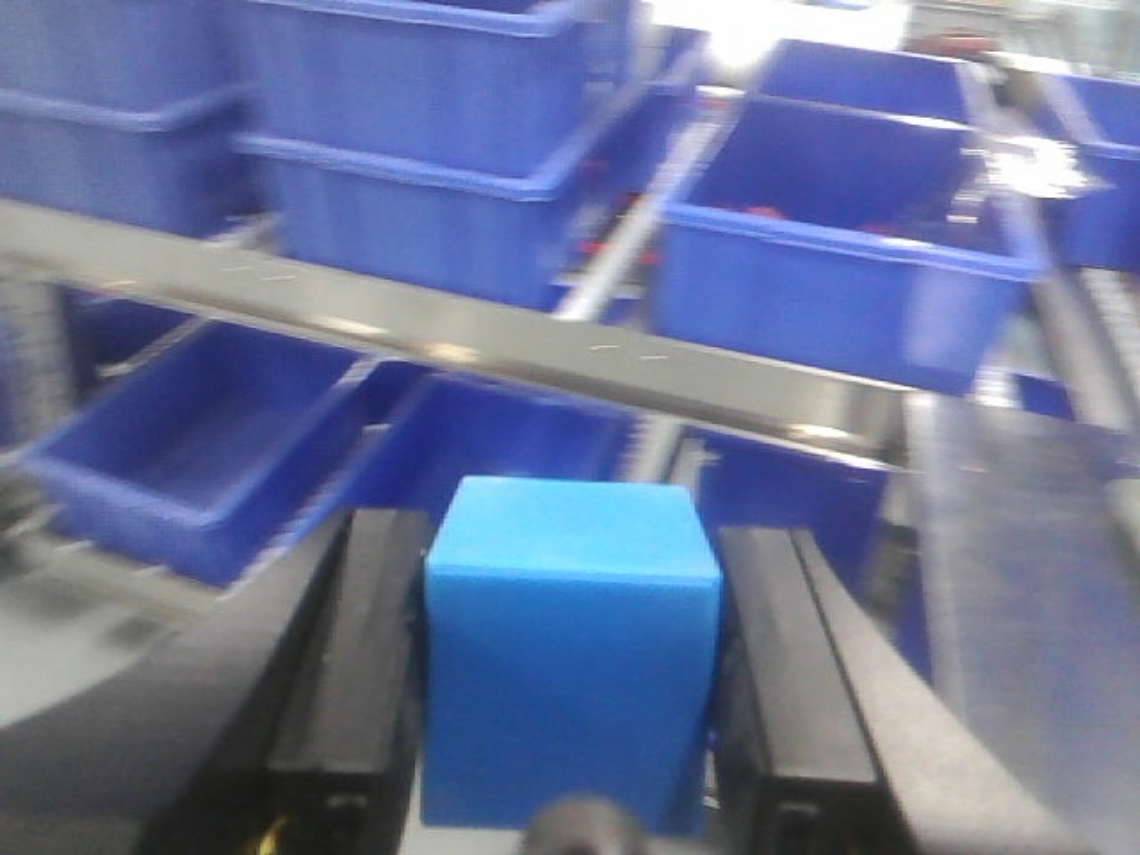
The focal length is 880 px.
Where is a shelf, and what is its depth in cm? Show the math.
Pixel: (446, 339)
Endpoints: (444, 366), (459, 297)
Apparent size = sqrt((459 - 444)^2 + (366 - 297)^2) = 71 px
Real size: about 7.7 cm
Depth = focal length * real size / apparent size = 880 * 7.7 / 71 = 95.4 cm
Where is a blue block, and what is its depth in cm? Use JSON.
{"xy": [572, 649], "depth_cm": 10.6}
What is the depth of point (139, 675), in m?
0.08
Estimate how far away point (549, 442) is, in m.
1.48
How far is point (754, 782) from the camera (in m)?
0.08
